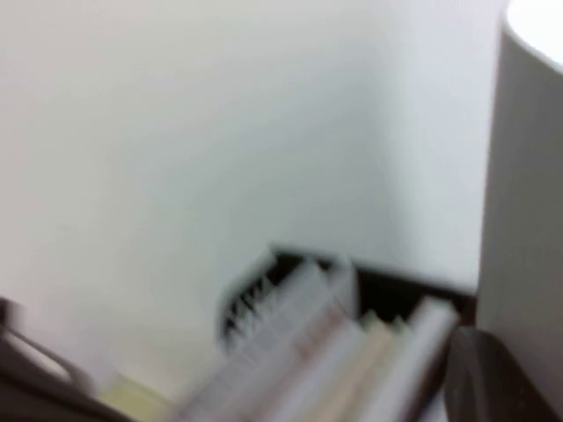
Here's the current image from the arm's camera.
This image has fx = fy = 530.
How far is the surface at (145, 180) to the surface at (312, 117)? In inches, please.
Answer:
7.9 inches
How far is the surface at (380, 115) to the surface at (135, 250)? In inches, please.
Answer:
12.8 inches
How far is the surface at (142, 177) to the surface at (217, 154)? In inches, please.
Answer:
3.9 inches
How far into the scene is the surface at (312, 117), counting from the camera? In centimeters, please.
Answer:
44.1 centimeters
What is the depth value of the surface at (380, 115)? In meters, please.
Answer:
0.417 meters
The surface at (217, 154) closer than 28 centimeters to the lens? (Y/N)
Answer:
N
